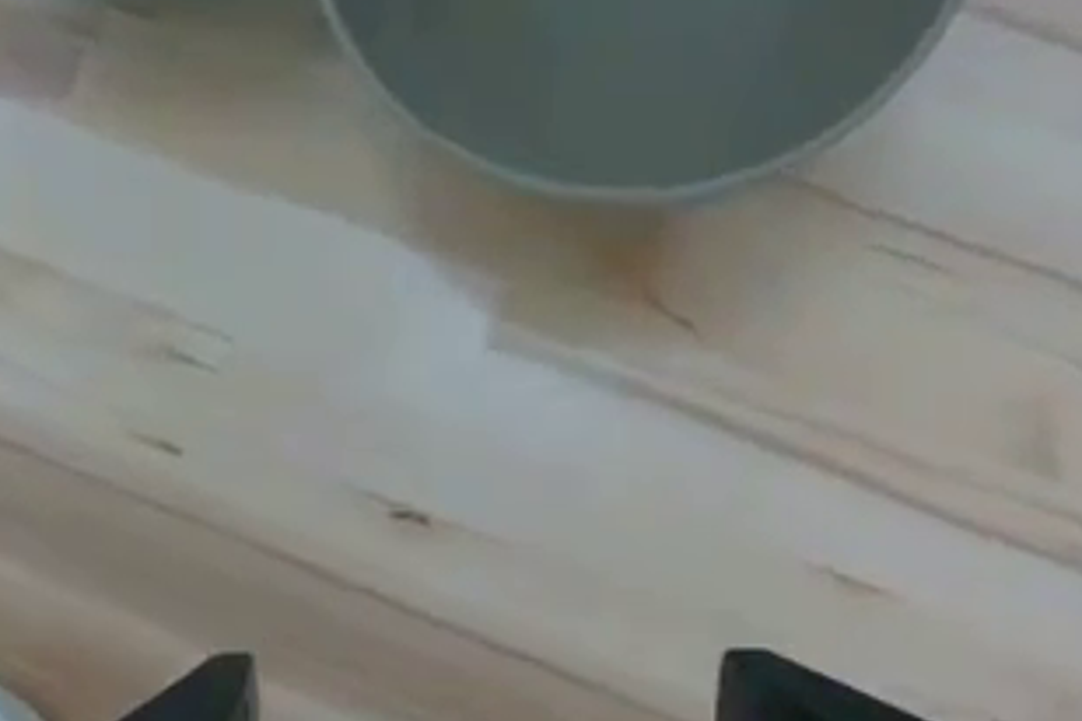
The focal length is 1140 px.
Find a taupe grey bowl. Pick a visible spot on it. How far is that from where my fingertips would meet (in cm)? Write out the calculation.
Where the fingertips would meet: pixel (486, 688), depth ≈ 10.9 cm
Taupe grey bowl: pixel (635, 22), depth ≈ 29.8 cm
Ahead = object depth - fingertip depth = 29.8 - 10.9 = 18.9 cm
Right of the fingertips ≈ 5.8 cm
Down from the fingertips ≈ -14.3 cm
Distance = √(ahead² + right² + down²) = √(18.9² + 5.8² + (-14.3)²) = 24.4 cm
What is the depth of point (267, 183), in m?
0.338
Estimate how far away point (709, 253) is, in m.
0.316
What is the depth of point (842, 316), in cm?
31.0
